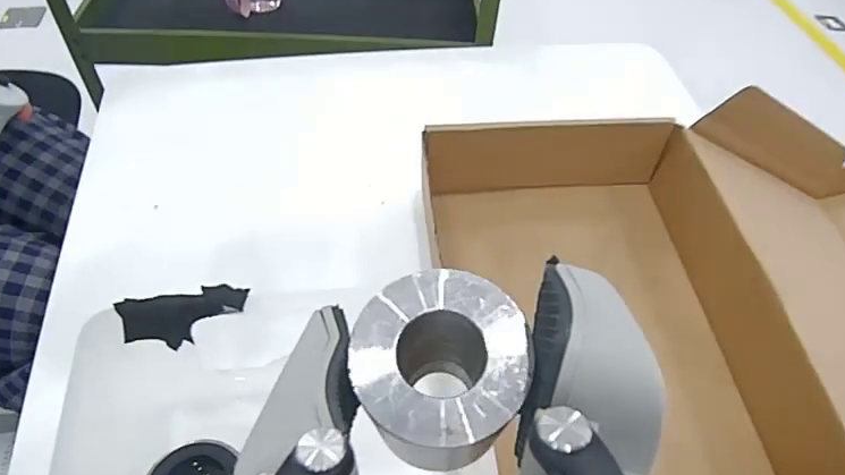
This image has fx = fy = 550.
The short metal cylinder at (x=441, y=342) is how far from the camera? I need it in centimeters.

The depth is 12.3cm.

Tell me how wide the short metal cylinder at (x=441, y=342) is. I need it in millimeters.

Maybe 38mm.

